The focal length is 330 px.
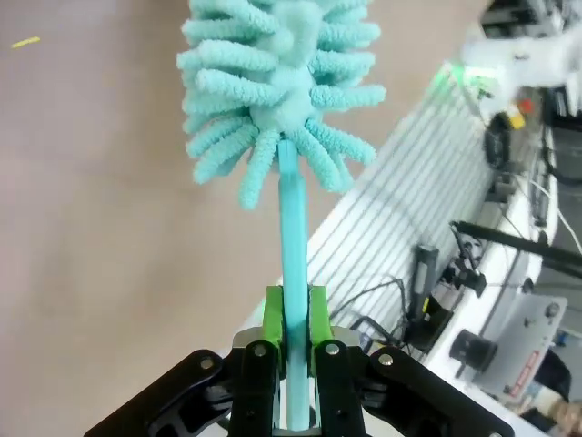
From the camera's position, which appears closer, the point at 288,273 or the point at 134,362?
the point at 288,273

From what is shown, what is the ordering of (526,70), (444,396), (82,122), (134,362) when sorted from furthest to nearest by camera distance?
(526,70), (134,362), (82,122), (444,396)

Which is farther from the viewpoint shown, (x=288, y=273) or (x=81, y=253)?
(x=81, y=253)

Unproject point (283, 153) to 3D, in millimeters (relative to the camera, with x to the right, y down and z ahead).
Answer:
(-3, -25, 114)

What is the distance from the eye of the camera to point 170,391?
3.26 inches

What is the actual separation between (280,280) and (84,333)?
7.60 inches

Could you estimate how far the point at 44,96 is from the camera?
0.576ft

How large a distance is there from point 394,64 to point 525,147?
750 mm

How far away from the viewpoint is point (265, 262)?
1.024 ft

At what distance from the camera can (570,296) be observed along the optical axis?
1.771m

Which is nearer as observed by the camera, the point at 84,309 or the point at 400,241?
the point at 84,309

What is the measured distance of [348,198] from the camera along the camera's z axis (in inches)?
21.40

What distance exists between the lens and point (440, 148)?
65.6 centimetres

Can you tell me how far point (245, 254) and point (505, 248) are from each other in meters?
0.748

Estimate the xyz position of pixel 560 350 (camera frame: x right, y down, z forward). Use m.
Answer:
(1.857, 0.874, 1.605)

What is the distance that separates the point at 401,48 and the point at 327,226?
0.294 metres

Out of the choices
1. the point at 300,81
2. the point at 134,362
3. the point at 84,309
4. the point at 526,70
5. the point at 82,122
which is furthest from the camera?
the point at 526,70

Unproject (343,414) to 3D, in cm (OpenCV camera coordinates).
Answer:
(1.4, 5.2, 7.8)

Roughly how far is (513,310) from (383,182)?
71.0 cm

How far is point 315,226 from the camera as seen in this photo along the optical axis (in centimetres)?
33.5

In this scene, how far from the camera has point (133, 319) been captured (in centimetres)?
25.1

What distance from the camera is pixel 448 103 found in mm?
646

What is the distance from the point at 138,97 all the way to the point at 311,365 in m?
0.215
